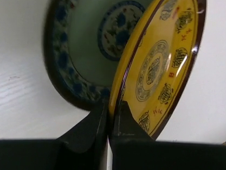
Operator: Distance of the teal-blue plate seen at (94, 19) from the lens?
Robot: 173 millimetres
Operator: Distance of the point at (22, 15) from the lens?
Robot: 155 millimetres
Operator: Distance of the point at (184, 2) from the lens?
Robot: 173 millimetres
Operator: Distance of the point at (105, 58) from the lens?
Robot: 194 millimetres
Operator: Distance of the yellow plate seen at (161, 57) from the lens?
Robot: 194 millimetres
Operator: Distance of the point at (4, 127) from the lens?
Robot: 192 millimetres
